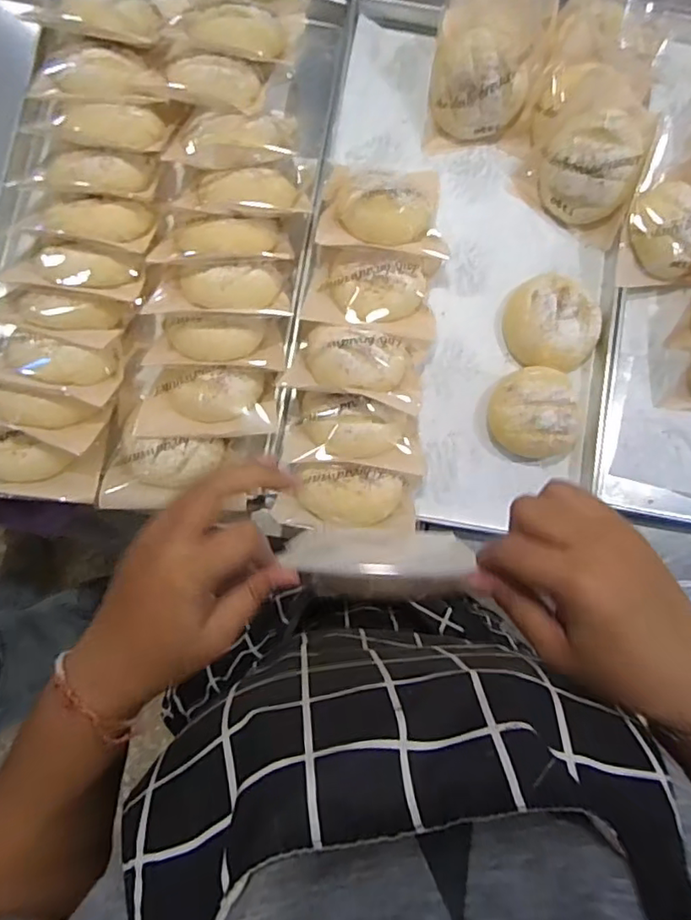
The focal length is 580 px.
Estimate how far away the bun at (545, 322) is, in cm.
60.4
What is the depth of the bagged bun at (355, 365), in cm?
57.5
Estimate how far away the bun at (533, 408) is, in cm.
58.3
